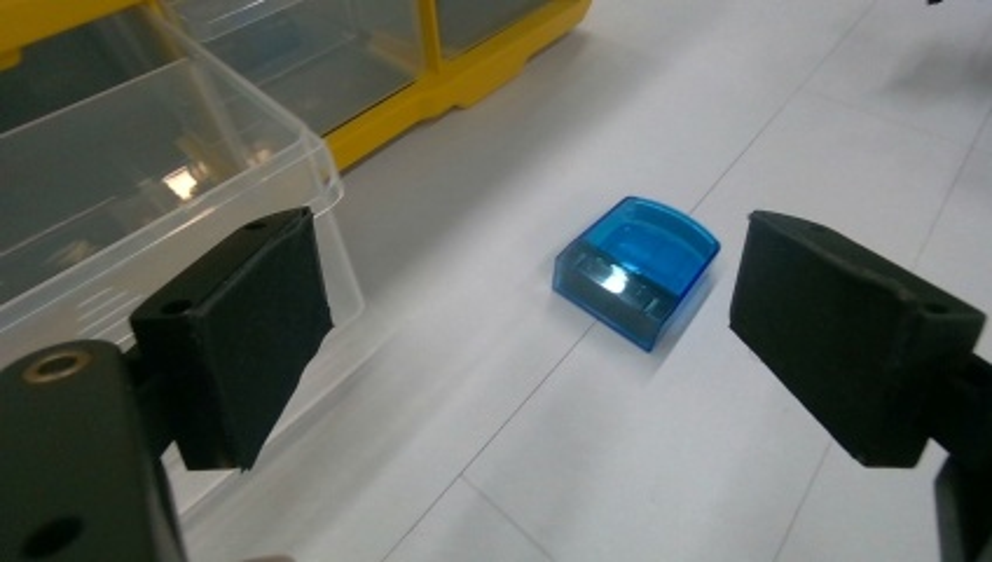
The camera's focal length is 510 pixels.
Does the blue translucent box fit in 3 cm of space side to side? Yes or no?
no

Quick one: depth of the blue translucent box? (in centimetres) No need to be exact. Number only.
20

